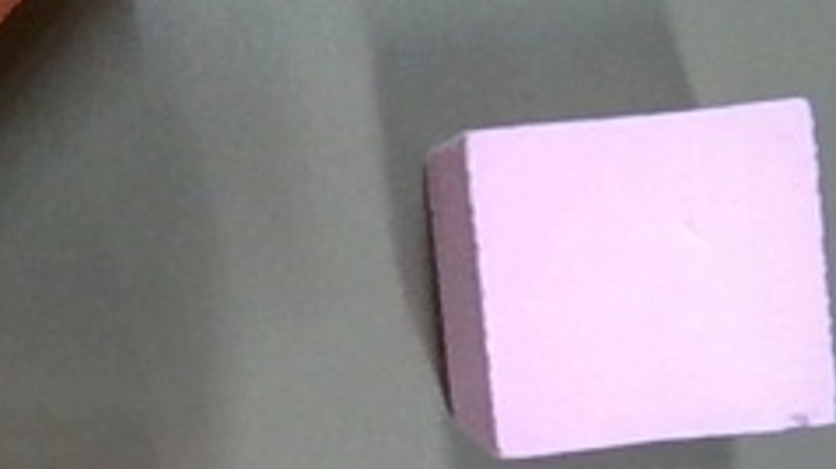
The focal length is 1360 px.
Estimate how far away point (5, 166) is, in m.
0.298
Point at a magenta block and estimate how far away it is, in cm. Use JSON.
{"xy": [627, 260], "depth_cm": 24.3}
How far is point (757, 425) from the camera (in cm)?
24.6
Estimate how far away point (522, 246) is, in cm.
24.2
